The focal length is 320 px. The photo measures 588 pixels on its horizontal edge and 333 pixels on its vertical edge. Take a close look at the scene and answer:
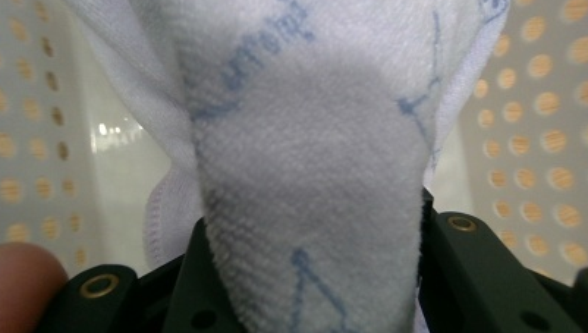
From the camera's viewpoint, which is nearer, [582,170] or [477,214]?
[582,170]

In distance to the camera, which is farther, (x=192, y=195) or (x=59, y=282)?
(x=192, y=195)

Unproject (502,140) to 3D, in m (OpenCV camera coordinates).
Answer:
(0.097, -0.012, 0.149)

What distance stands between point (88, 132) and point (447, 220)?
0.157 metres

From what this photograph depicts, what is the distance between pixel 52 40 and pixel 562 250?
23.4cm

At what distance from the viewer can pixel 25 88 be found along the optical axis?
120 millimetres

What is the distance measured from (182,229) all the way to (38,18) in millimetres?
113

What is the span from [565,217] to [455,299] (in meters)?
0.099

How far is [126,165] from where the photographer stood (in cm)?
15.2

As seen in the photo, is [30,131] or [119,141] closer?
[30,131]

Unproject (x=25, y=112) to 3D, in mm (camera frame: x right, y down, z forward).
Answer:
(-102, -21, 119)

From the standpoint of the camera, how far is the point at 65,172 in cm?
13.4

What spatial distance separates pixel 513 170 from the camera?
14.5 centimetres

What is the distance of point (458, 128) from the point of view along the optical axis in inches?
6.80

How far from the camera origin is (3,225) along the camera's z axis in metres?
0.102

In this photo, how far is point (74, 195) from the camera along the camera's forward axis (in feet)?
0.449

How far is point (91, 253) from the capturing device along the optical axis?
0.464 ft
